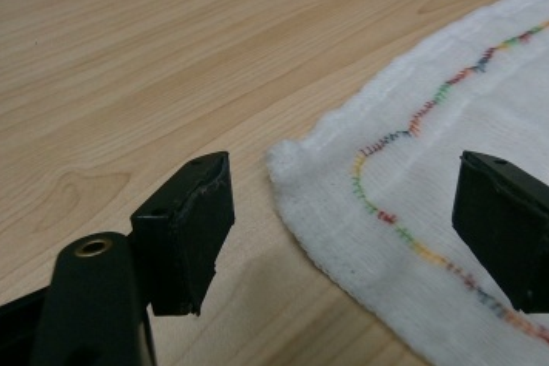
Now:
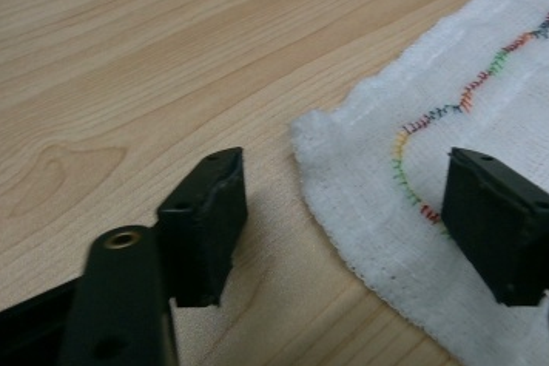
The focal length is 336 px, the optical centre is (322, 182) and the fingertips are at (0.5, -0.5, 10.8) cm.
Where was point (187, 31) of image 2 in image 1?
[181, 73]
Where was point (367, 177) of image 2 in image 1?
[330, 192]
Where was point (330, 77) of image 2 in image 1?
[301, 110]
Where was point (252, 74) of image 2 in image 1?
[235, 109]
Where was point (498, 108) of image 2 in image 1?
[441, 132]
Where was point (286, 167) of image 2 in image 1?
[262, 186]
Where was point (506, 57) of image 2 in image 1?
[449, 89]
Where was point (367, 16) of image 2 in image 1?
[334, 56]
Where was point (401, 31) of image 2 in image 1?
[362, 69]
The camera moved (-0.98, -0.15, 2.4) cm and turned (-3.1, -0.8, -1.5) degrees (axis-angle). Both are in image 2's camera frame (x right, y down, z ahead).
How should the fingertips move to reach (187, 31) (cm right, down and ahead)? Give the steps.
Match in image 1: (181, 73)
Lens distortion: small
Without the rotation = (181, 73) rotated by (3.1, 0.8, 1.5) degrees = (187, 50)
Disparity in y = 50 - 31 = 19 px
Pixels from centre = 50 - 182 = -132 px
Depth = (focal length · move down - pixels from centre · move ahead) / disparity = (336 · (-0.15) - (-132) · 2.4) / 19 = (-50.4 - (-316.8)) / 19 = 266.4 / 19 = 14.0 cm
Right of the camera = (x - centre x) · depth / focal length = (187 - 322) · 14.0 / 336 = -5.6 cm
Down from the camera = (y - centre y) · depth / focal length = (31 - 182) · 14.0 / 336 = -6.3 cm
From the fingertips = (right, down, depth) - fingertips = (-5.6, -6.3, 14.0) - (0.5, -0.5, 10.8) = (-6.1, -5.8, 3.2) cm
Between the fingers? no
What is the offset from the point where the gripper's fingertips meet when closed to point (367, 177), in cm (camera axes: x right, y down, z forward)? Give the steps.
Match in image 1: (330, 192)
Lens distortion: small
Without the rotation = (330, 192) rotated by (3.1, 0.8, 1.5) degrees = (335, 174)
Disparity in x = 335 - 367 = -32 px
Pixels from centre = 335 - 322 = 13 px
Depth = (focal length · move right - pixels from centre · move ahead) / disparity = (336 · (-0.98) - 13 · 2.4) / (-32) = (-329.28 - 31.2) / (-32) = -360.48 / (-32) = 11.3 cm
Right of the camera = (x - centre x) · depth / focal length = (367 - 322) · 11.3 / 336 = 1.5 cm
Down from the camera = (y - centre y) · depth / focal length = (177 - 182) · 11.3 / 336 = -0.2 cm
From the fingertips = (right, down, depth) - fingertips = (1.5, -0.2, 11.3) - (0.5, -0.5, 10.8) = (1.0, 0.3, 0.5) cm
Between the fingers? yes
